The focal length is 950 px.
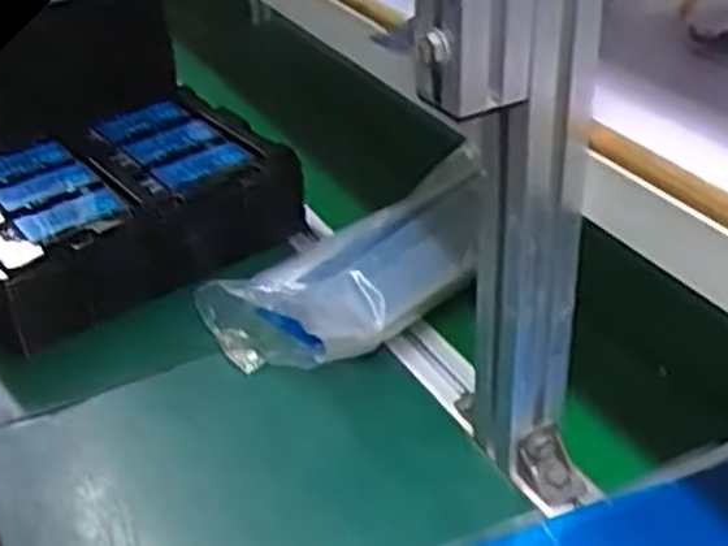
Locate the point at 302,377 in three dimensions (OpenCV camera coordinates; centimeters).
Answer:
(-4.4, 7.4, 67.6)

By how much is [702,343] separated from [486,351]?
0.165 m

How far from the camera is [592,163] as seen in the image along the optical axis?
50.2cm

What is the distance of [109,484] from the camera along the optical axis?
0.605 metres

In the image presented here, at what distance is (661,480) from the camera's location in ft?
1.902

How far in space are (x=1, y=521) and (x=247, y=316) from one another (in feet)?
0.741

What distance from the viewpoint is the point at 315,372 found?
2.202 ft

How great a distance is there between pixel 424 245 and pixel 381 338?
3.86 inches

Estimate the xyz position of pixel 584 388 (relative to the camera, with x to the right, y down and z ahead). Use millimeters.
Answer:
(162, 85, 709)

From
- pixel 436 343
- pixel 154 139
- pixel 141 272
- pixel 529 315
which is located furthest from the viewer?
pixel 154 139

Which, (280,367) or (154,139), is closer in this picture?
(280,367)

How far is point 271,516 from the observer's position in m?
0.598

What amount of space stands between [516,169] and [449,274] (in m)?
0.250

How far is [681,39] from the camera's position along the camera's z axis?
0.570 meters

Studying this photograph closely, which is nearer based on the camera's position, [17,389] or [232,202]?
[17,389]

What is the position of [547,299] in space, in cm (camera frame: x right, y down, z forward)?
(10.0, 1.5, 52.6)

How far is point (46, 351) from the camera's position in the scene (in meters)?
0.726

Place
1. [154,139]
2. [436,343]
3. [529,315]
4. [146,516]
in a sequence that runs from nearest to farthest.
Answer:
[529,315] < [146,516] < [436,343] < [154,139]

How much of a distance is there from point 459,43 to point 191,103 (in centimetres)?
49.4

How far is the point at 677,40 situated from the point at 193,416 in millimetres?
394

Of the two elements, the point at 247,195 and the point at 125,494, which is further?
the point at 247,195

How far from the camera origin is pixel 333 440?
0.639 m

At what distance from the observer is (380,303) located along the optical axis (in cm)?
68.9
